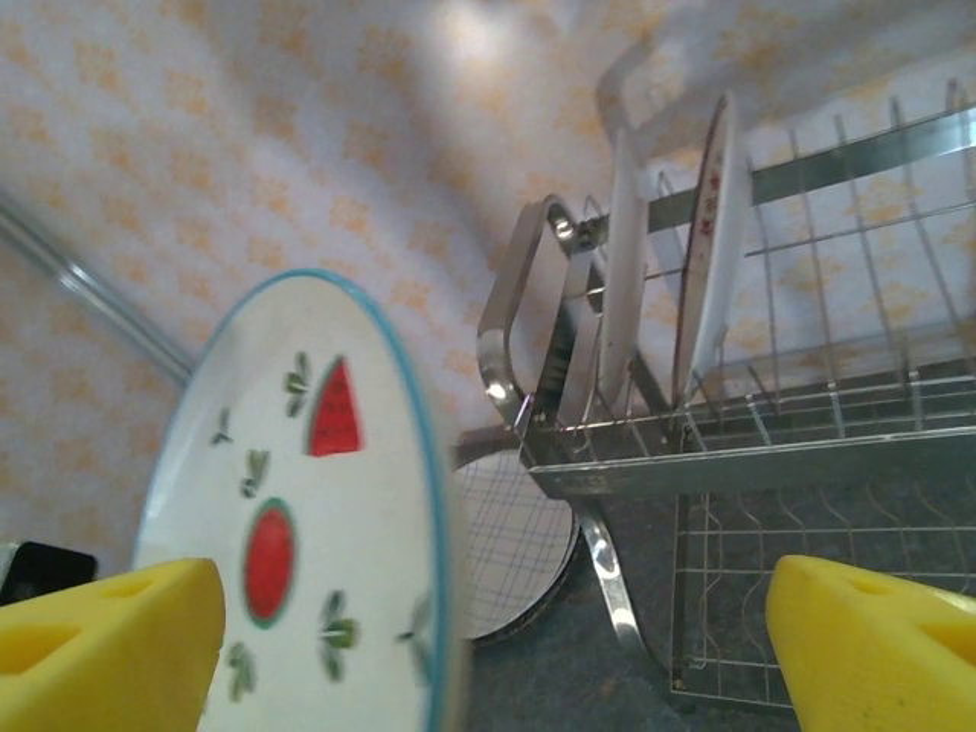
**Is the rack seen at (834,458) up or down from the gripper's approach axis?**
down

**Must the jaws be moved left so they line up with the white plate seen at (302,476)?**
yes

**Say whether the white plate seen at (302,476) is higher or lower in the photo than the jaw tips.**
higher

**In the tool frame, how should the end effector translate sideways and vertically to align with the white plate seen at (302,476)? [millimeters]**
left 62 millimeters / down 44 millimeters

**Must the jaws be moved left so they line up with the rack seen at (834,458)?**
no

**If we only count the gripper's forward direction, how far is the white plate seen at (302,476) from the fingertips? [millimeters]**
roughly 86 millimeters

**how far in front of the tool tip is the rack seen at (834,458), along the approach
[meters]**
roughly 0.145 meters

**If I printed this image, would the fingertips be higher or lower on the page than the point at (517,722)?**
higher

